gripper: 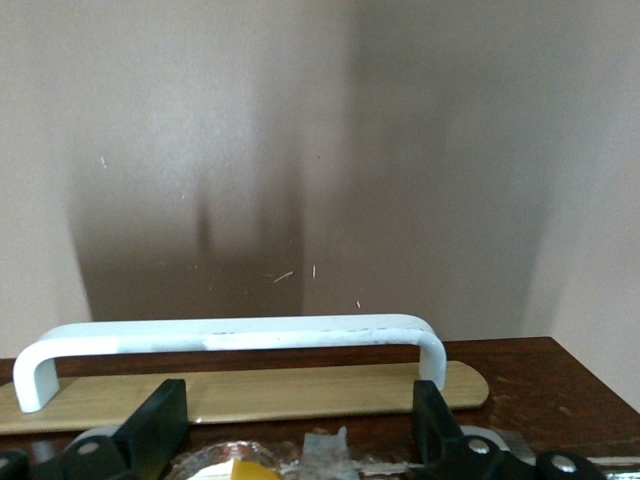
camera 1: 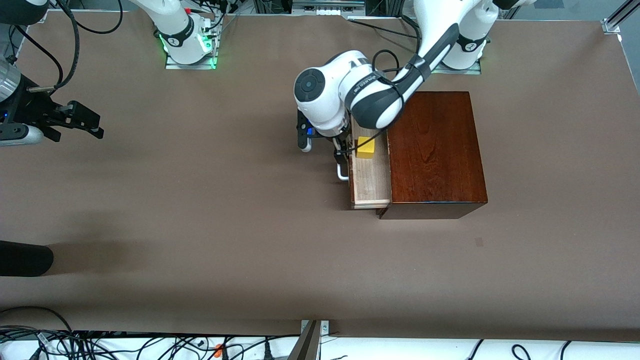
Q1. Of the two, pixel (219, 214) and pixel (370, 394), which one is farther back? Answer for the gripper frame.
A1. Pixel (219, 214)

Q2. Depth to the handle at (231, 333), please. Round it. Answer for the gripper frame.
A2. 14cm

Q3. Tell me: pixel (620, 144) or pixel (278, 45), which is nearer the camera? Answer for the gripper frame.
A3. Pixel (278, 45)

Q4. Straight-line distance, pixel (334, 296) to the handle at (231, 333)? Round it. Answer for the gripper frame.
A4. 18cm

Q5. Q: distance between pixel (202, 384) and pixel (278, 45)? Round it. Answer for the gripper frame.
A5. 21cm

